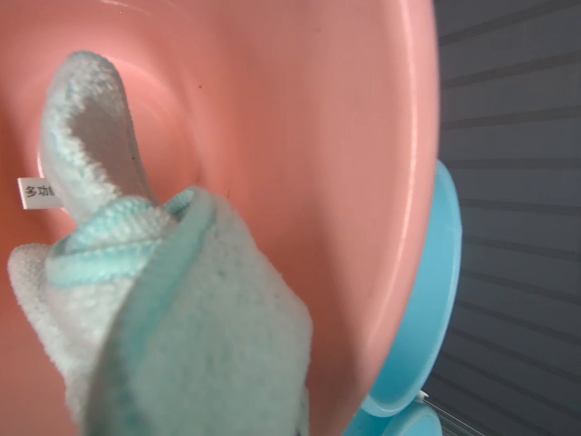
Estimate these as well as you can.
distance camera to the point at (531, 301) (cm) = 46.6
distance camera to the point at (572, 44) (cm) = 37.1
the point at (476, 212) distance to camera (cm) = 48.1
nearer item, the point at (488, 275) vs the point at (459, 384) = point at (488, 275)
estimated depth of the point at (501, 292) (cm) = 48.7
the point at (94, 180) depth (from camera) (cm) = 6.0
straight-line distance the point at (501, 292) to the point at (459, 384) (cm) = 20.4
